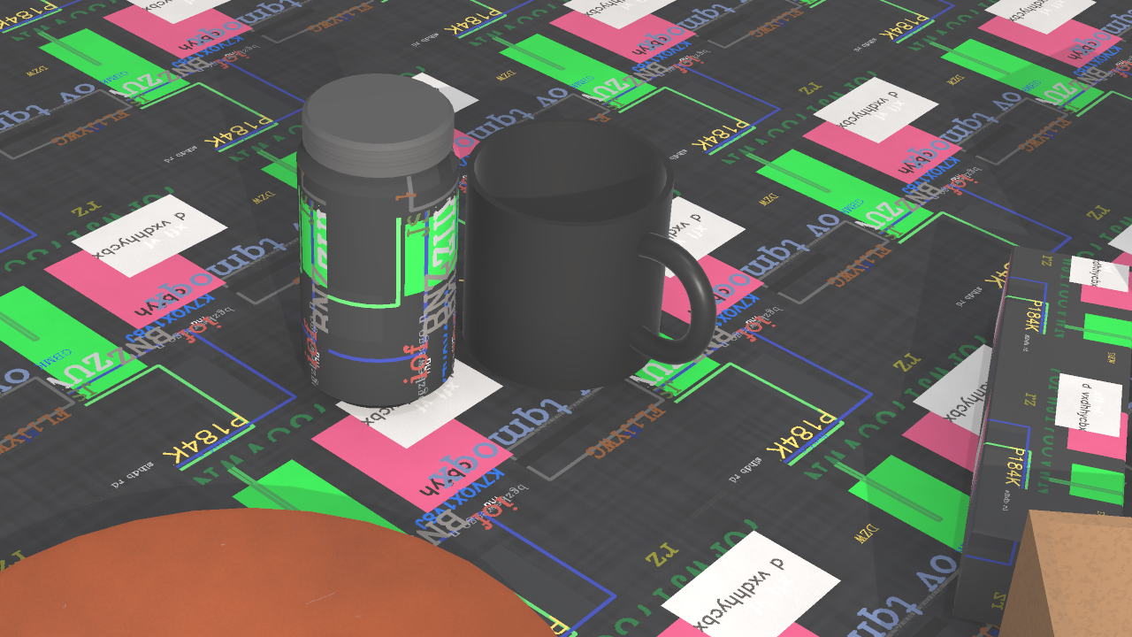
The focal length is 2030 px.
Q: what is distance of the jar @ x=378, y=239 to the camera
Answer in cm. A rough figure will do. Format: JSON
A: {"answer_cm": 75}
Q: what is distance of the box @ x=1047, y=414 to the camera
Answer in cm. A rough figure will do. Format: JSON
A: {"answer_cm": 75}
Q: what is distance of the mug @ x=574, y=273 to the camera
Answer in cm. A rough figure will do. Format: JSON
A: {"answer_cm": 78}
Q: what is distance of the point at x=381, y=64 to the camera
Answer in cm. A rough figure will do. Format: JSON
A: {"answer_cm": 103}
